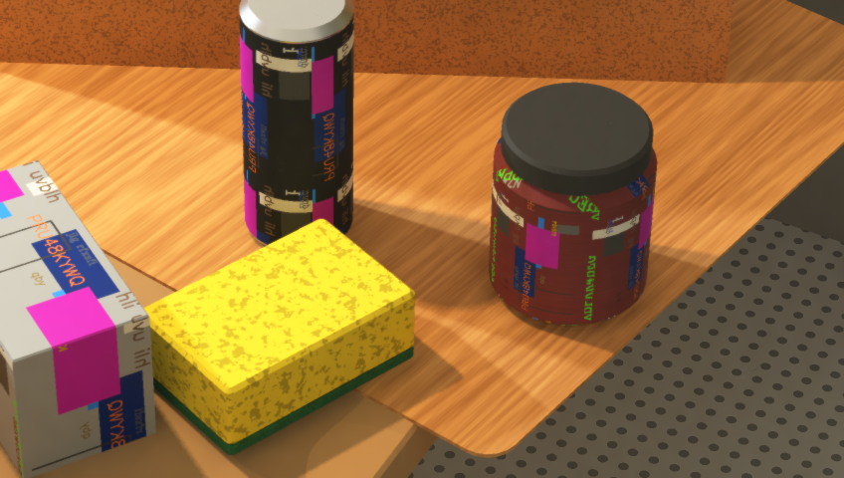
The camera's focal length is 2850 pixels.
- Looking at this photo, is the jar located at x=572, y=203 or the spot at pixel x=584, y=68 farther from where the picture was taken? Answer in a sentence.
- Of the jar located at x=572, y=203 and the spot at pixel x=584, y=68, the one with the larger depth is the spot at pixel x=584, y=68.
- Depth to the can located at x=297, y=115, please. Report lengths in metres. Answer in a sentence.
- From the viewpoint of this photo, the can located at x=297, y=115 is 1.3 meters away.
- How far does the spot at pixel x=407, y=386 lie from the point of view of this shot (metres)? Answer in a sentence.
- In this image, the depth of the spot at pixel x=407, y=386 is roughly 1.3 meters.
- The sponge located at x=279, y=335: more than 0.8 meters from the lens or not? (yes/no)
- Yes.
